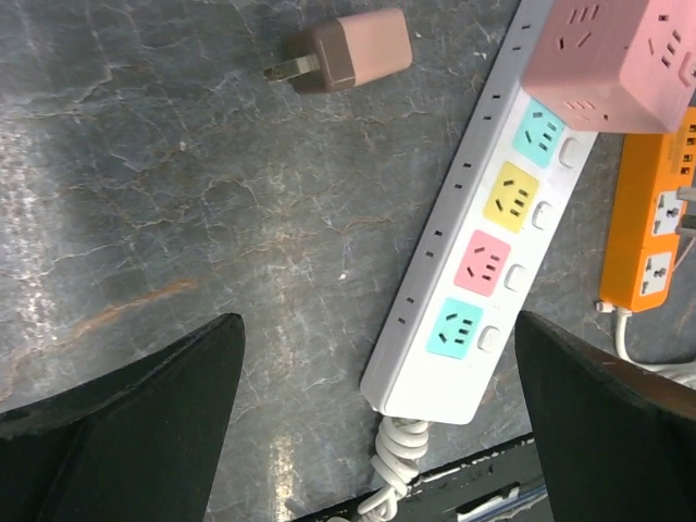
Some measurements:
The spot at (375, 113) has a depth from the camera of 24.9 cm.
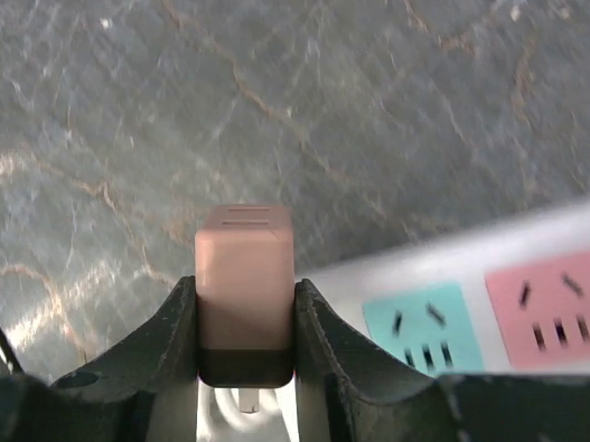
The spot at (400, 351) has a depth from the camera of 17.4 cm.
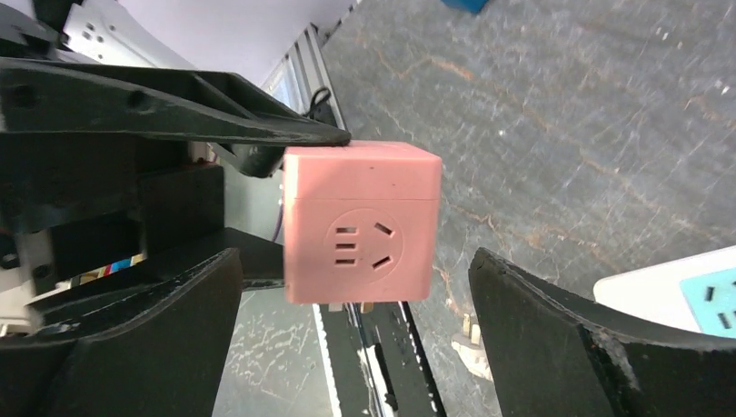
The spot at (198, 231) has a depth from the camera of 21.0 cm.
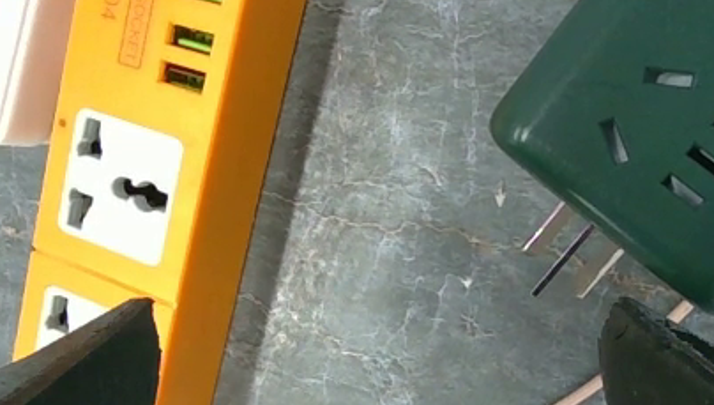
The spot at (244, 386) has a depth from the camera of 22.7 cm.
